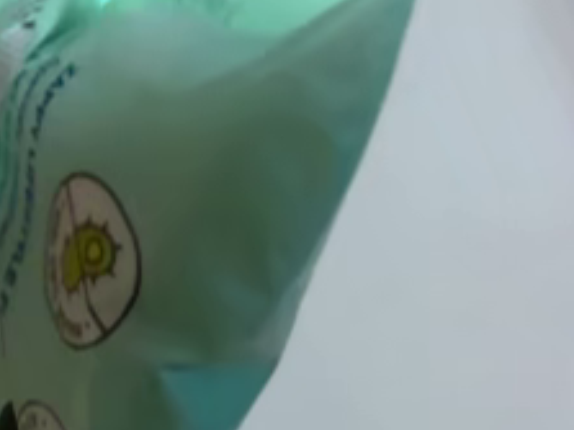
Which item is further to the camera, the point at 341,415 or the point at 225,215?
the point at 341,415

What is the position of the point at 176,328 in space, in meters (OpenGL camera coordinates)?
(-0.009, -0.009, -0.069)

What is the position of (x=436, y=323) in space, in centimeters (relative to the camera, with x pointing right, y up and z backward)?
(7.3, -5.5, -46.4)

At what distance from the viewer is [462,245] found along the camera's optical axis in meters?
0.44

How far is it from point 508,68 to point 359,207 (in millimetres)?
102

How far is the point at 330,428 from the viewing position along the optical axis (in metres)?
0.52

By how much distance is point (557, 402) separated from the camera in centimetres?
46.0

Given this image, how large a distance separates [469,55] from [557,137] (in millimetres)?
52

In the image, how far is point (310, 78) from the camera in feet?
0.23

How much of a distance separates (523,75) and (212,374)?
34.9 cm

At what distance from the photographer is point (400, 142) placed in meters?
0.43

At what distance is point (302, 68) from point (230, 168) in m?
0.01

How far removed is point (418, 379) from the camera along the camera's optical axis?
0.48 metres

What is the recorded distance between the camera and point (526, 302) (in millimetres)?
442

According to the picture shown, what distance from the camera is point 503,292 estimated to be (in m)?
0.44

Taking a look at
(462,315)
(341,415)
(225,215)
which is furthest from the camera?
(341,415)

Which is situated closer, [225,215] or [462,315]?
[225,215]

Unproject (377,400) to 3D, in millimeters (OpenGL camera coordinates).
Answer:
(47, -103, -499)

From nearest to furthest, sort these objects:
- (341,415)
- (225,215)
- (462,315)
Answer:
(225,215) → (462,315) → (341,415)

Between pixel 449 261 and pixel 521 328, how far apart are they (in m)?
0.05

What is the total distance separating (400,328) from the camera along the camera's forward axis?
473 millimetres

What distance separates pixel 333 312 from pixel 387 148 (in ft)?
0.34
